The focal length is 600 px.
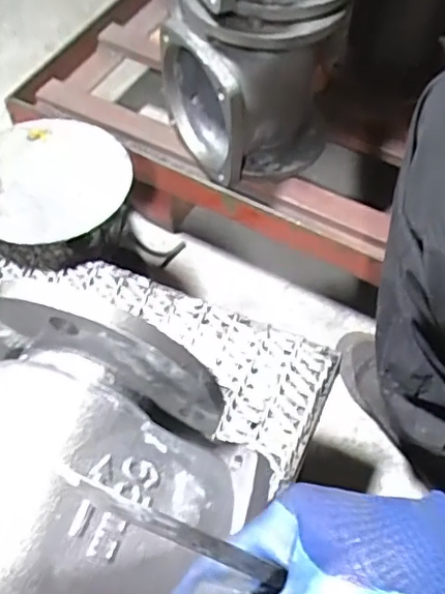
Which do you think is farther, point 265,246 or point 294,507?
point 265,246

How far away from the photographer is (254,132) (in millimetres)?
699

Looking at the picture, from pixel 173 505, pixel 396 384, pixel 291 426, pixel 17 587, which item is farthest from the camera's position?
pixel 396 384

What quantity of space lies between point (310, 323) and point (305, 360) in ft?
0.960

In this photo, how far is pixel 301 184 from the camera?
2.552ft

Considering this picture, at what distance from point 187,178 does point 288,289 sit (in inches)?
8.20

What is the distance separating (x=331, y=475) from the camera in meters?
0.697

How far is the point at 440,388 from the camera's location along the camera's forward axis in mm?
528

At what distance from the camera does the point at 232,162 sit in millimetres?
715

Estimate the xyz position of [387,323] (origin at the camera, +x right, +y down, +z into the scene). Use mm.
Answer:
(151, 24, 550)

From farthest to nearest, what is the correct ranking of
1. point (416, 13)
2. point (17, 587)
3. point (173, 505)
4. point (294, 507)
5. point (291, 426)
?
point (416, 13) > point (291, 426) > point (173, 505) > point (17, 587) > point (294, 507)

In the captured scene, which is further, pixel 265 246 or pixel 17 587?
pixel 265 246

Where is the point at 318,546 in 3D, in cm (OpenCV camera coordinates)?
(3.5, 9.2, 21.7)

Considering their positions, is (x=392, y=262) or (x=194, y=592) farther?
(x=392, y=262)

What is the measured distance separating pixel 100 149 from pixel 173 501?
41.7 cm

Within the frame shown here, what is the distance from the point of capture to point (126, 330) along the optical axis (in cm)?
32.1

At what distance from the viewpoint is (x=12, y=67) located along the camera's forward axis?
3.533 ft

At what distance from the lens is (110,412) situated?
1.086 ft

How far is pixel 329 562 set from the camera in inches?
8.29

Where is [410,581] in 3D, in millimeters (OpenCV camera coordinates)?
(64, 97, 199)

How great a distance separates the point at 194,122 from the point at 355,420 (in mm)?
422

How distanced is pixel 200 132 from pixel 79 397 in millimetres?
524

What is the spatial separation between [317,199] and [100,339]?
494 mm
